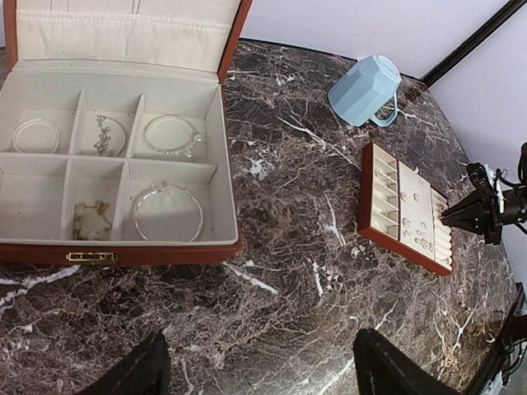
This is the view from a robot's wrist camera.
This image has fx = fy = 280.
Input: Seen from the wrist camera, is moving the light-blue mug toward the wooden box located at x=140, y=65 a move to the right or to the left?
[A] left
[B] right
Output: A
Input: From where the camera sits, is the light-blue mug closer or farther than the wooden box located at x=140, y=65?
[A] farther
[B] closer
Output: A
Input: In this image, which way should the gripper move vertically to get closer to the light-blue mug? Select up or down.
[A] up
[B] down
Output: A
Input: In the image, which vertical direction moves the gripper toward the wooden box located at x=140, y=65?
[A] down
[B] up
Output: B
